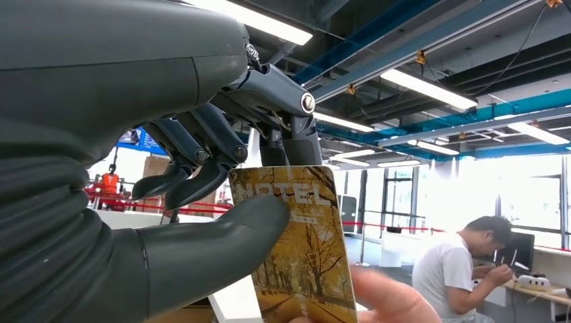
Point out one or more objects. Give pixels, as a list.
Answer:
- room key (299, 252)

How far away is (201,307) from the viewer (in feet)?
2.12
